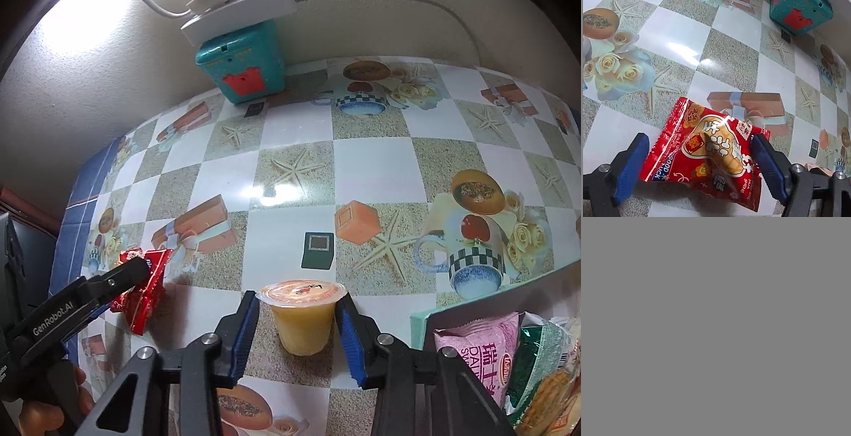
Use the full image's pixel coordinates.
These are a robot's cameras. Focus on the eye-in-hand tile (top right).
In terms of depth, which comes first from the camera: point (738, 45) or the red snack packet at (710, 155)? The red snack packet at (710, 155)
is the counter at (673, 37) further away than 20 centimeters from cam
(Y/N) N
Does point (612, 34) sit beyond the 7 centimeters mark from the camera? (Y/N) Y
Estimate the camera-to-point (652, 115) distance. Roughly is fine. 13 centimeters
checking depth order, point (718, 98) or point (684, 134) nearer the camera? Point (684, 134)
